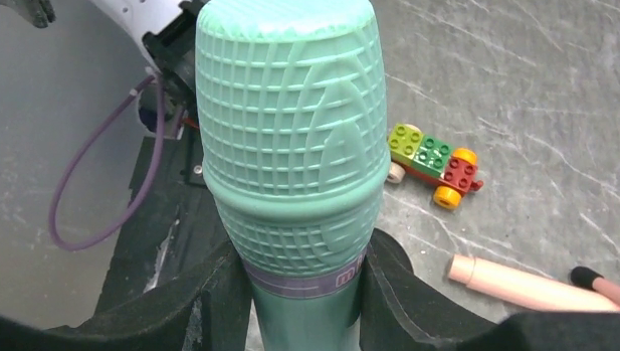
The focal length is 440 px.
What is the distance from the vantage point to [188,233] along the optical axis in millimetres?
474

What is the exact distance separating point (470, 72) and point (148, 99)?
15.30 inches

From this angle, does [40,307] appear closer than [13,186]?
Yes

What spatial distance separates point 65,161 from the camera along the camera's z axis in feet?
1.687

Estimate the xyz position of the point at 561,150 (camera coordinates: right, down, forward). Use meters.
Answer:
(0.281, -0.028, 0.478)

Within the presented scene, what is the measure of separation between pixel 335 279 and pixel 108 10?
1.349 feet

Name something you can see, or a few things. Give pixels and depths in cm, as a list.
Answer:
- pink tube (532, 286): 40.3 cm
- toy brick car (432, 160): 43.5 cm

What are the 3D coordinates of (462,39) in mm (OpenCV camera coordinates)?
(189, -168, 537)

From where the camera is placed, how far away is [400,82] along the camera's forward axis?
1.715 feet

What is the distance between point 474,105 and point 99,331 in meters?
0.505

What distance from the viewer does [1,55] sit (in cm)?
57.6

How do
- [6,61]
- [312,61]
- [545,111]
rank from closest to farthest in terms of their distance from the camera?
[312,61]
[545,111]
[6,61]

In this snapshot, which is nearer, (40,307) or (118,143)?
(40,307)

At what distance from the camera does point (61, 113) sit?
1.764 ft

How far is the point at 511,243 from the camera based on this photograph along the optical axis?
1.467 feet

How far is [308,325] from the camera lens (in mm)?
120

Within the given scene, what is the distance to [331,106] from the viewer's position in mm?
82

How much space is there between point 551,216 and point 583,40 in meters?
0.233
